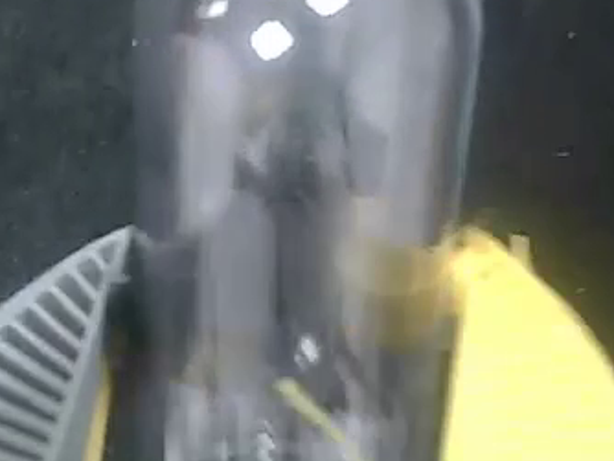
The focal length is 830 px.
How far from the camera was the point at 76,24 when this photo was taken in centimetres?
12.7

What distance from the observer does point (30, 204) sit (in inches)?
5.35

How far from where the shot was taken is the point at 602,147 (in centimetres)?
13.9

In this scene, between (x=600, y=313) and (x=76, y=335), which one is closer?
(x=76, y=335)

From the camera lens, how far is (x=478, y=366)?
10.4 cm

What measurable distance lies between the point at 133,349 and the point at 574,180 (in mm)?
76

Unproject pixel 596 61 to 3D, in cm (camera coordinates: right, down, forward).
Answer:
(4.6, -2.7, 13.4)

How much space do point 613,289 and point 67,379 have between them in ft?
0.306

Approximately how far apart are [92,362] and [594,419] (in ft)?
0.192

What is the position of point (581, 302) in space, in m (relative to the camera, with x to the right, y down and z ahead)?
(0.046, 0.012, 0.148)

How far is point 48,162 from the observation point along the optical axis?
134 millimetres

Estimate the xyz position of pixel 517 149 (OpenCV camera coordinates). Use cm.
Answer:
(3.4, -1.3, 13.8)

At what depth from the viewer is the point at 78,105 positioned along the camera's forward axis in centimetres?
13.1

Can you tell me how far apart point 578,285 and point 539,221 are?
0.044 ft

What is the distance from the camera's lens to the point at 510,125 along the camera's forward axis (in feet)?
0.446

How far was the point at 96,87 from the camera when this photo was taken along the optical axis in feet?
0.428

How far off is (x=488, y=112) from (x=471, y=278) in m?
0.031

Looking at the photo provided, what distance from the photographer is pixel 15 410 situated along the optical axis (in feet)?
0.309
